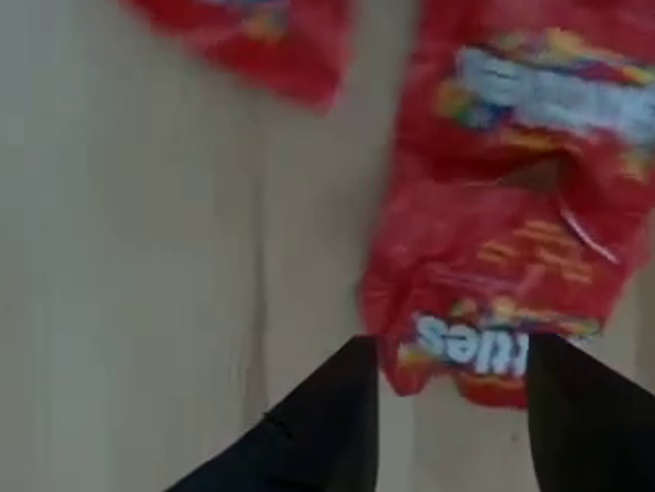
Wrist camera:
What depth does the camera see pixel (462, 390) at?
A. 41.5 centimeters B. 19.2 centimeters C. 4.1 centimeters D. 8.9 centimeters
B
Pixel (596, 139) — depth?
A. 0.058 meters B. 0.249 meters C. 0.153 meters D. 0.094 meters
C
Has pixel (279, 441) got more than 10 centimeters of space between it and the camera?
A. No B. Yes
A
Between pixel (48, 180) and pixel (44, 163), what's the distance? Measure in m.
0.005 meters.
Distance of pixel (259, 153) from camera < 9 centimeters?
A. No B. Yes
A
